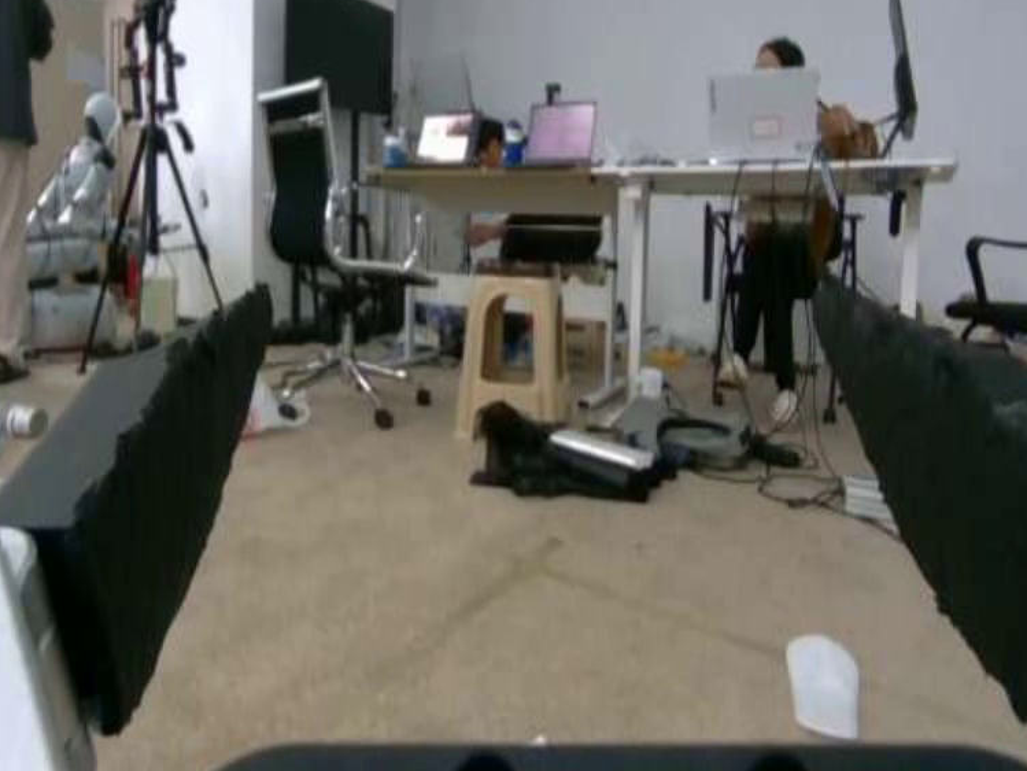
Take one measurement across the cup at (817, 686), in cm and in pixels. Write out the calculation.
Physical size ≈ 11.0 cm
Endpoints: (790, 686), (860, 686)
Size in pixels = 860 − 790 = 70 px
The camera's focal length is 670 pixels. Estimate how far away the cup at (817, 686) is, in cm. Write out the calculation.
Distance = focal length × physical size / size in pixels = 670 × 11.0 / 70 = 105.3 cm
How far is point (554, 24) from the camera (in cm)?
491.4
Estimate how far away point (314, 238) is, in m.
2.35
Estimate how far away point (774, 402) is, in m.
2.63
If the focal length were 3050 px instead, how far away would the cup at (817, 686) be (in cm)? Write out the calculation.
Distance = focal length × physical size / size in pixels = 3050 × 11.0 / 70 = 479.3 cm
